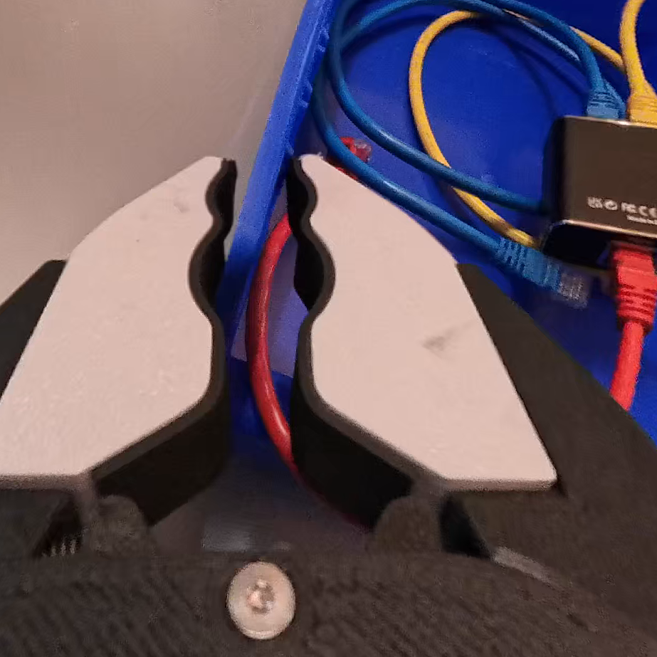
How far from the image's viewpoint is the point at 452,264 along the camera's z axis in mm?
97

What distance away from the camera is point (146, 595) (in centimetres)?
5.5

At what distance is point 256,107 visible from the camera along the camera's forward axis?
0.769 feet

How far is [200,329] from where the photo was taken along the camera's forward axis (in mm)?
82

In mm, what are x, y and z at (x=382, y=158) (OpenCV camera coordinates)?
(23, -76, 245)

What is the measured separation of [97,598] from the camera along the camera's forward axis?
5.5cm

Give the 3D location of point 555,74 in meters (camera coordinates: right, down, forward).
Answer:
(0.122, -0.139, 0.302)

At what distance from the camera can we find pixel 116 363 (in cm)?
7.7

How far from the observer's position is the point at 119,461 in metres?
0.068

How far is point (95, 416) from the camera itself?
71 millimetres

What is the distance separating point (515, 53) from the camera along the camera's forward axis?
29.9 centimetres
